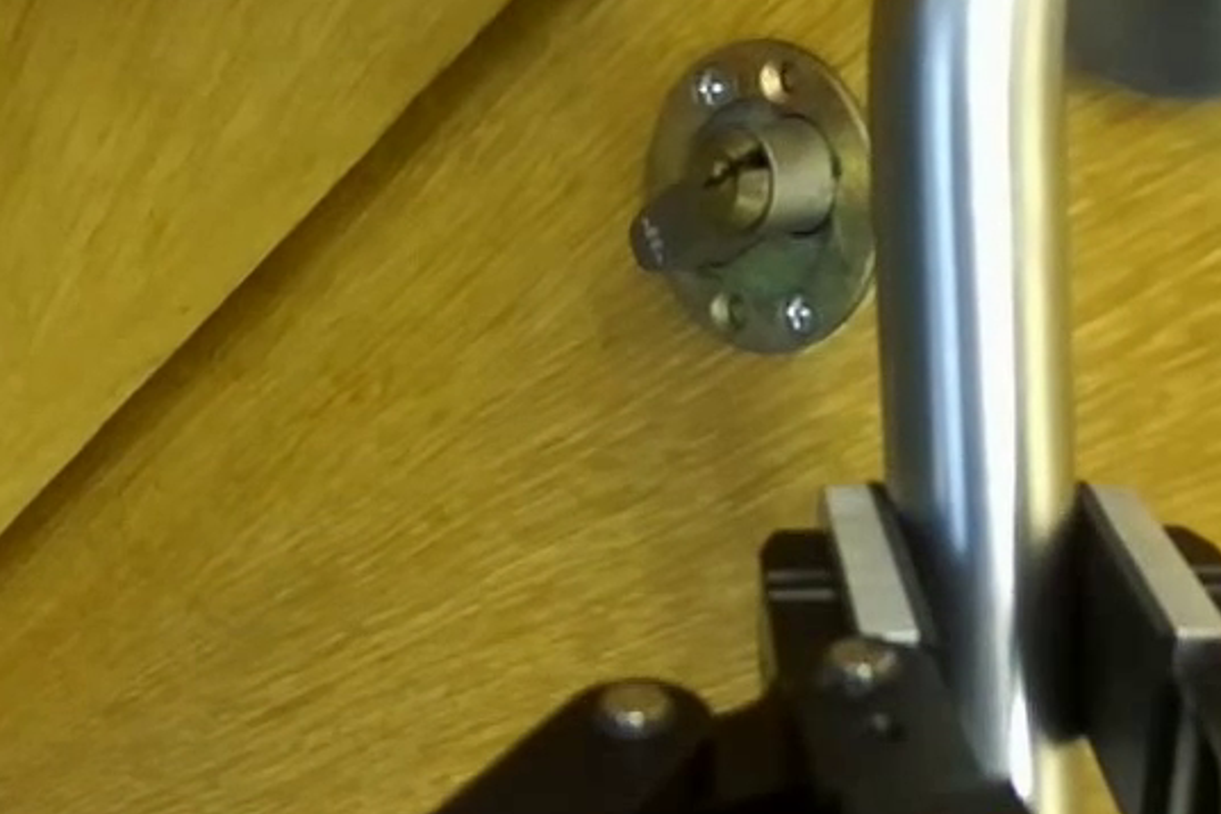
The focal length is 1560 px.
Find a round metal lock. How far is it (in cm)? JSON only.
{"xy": [751, 226], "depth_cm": 22.2}
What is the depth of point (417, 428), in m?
0.31
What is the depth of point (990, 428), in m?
0.15
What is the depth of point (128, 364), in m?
0.36
